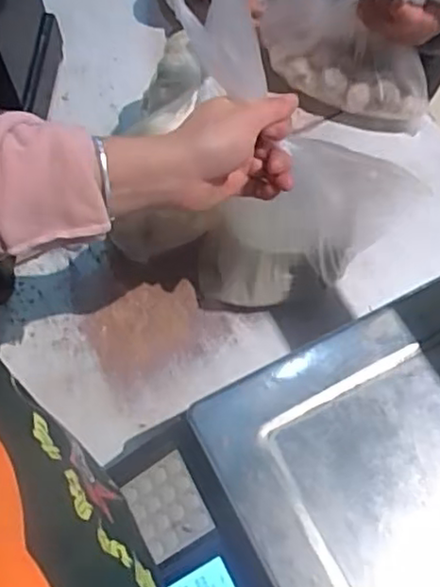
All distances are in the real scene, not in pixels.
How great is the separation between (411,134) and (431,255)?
0.524ft

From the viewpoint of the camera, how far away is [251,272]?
65.0 centimetres

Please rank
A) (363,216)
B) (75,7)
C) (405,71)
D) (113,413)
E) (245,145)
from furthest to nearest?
(75,7)
(405,71)
(113,413)
(363,216)
(245,145)

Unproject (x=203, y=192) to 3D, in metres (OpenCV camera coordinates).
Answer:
(-0.012, -0.074, 0.489)

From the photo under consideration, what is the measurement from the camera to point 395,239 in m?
0.74

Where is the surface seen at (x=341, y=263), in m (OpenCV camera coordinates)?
(0.120, -0.030, 0.656)

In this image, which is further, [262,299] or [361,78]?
[361,78]

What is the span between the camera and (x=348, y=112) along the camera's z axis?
2.656 feet

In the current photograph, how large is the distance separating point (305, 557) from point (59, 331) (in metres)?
0.38

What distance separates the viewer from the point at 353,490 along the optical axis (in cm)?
48.9

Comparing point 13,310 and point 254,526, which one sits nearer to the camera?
point 254,526

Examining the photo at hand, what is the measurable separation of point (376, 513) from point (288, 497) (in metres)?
0.07

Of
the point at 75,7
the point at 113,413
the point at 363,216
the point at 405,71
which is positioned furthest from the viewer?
the point at 75,7

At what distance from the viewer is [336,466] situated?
1.631ft

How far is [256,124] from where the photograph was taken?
1.555 feet

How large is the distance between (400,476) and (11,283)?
46.6cm

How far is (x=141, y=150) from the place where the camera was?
0.46 metres

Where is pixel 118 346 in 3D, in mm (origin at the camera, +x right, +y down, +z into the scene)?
(-109, 57, 711)

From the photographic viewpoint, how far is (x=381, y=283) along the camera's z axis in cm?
74.2

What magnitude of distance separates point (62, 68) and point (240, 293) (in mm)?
426

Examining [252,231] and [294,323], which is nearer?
[252,231]

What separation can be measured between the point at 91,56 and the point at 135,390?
458 millimetres

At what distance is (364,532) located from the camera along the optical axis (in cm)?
47.6
